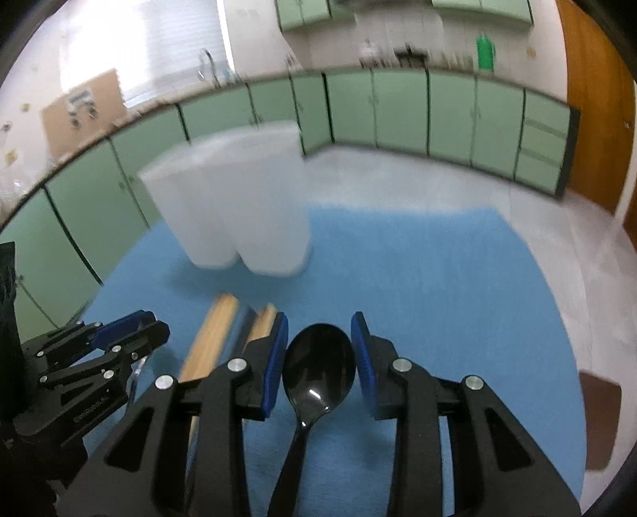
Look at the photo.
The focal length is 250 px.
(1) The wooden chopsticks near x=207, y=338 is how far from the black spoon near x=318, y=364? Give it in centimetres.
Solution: 12.9
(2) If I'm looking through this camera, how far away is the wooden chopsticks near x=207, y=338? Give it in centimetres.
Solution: 18.6
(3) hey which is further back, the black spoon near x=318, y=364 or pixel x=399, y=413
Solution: black spoon near x=318, y=364
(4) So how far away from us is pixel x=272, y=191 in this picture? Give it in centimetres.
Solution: 17.2
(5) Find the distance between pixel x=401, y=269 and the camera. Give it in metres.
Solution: 0.223
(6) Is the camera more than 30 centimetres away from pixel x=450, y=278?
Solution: Nope
